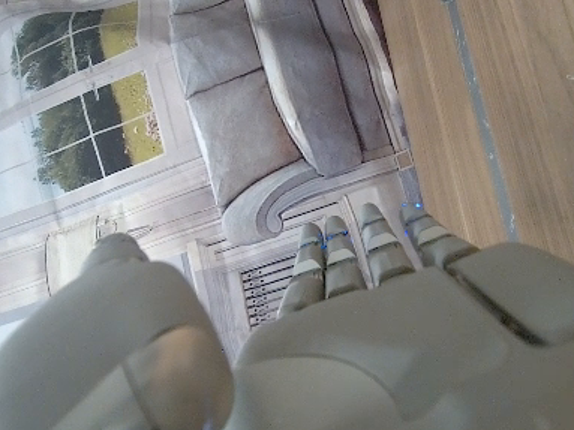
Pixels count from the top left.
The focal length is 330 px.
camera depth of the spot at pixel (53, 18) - 66.2 cm
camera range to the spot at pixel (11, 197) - 63.8 cm
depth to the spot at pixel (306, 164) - 54.5 cm
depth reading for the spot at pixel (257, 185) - 55.9 cm
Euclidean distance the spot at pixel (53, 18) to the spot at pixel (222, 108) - 40.4 cm
